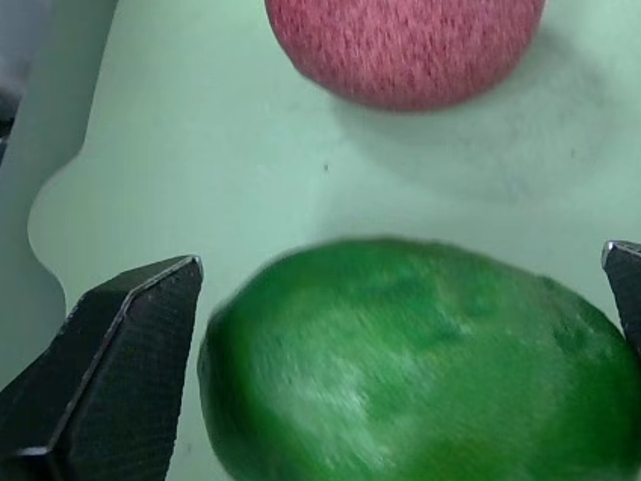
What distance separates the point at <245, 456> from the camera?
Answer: 8.2 cm
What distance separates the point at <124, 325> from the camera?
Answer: 7.2 cm
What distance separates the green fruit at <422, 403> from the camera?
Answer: 7.1 cm
